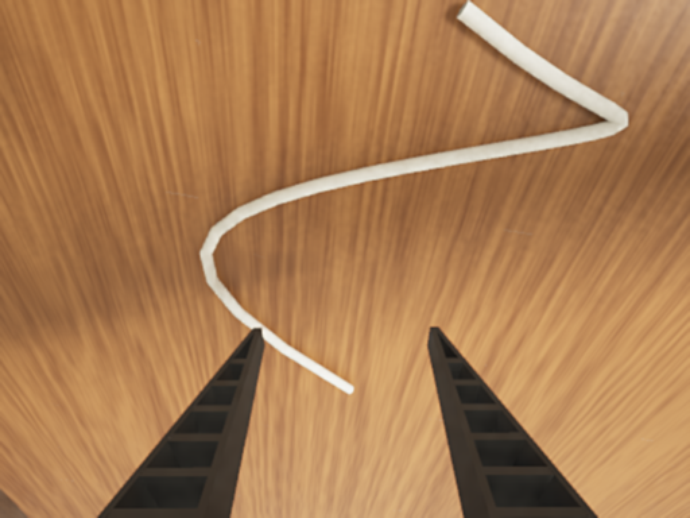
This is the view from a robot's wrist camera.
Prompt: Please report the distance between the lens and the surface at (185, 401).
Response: About 27.3 cm.

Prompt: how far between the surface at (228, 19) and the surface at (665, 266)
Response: It's about 22.9 cm.

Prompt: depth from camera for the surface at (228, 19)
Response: 13.3 cm.

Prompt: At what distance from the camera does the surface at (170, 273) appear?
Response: Roughly 20.3 cm.

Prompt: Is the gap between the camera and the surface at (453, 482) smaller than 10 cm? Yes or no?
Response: No.

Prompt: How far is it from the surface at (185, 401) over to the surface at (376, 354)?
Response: My estimate is 15.1 cm.

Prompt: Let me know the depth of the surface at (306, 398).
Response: The surface at (306, 398) sits about 26.5 cm away.

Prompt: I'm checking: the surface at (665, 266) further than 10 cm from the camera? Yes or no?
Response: Yes.

